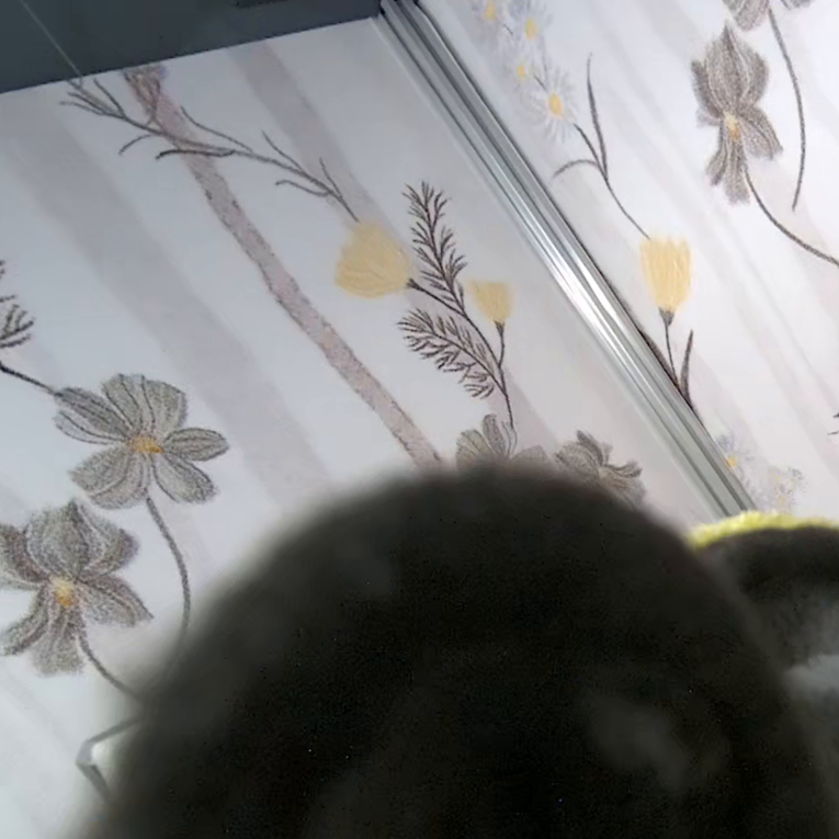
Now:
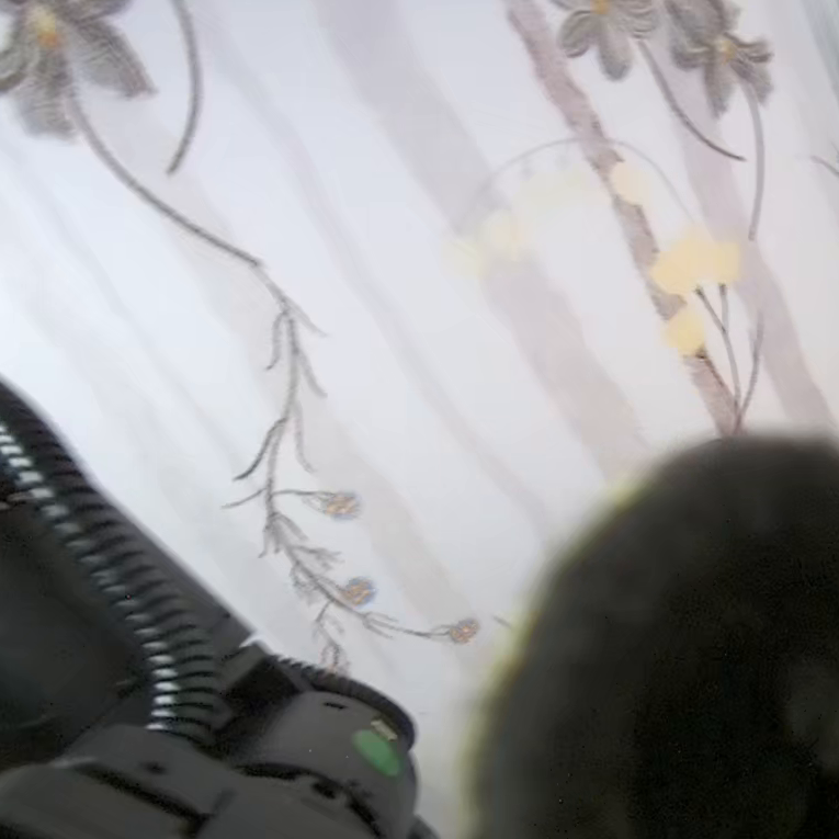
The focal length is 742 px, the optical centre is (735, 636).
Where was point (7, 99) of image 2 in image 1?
[26, 653]
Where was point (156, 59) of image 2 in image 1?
[153, 594]
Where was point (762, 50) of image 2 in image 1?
[633, 469]
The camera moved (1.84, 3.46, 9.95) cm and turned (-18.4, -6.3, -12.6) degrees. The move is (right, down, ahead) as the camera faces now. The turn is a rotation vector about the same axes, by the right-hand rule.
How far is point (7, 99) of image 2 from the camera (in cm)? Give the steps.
Same point in image 1: (26, 653)
Lens distortion: small, but non-square pixels can throw off triangulation
Depth ≈ 45.7 cm
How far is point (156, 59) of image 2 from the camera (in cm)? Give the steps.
Same point in image 1: (153, 594)
Lens distortion: small, but non-square pixels can throw off triangulation
Depth ≈ 48.4 cm
